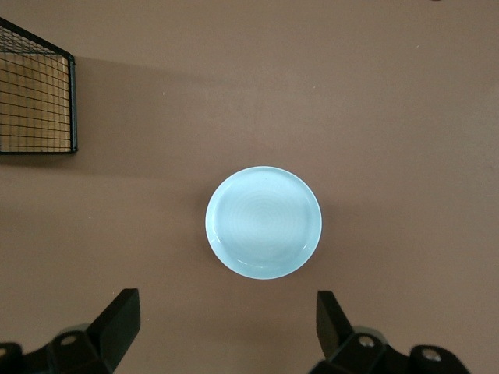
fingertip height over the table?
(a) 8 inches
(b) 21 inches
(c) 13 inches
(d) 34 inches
(c)

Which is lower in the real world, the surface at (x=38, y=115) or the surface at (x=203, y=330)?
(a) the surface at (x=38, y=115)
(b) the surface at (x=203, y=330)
(b)

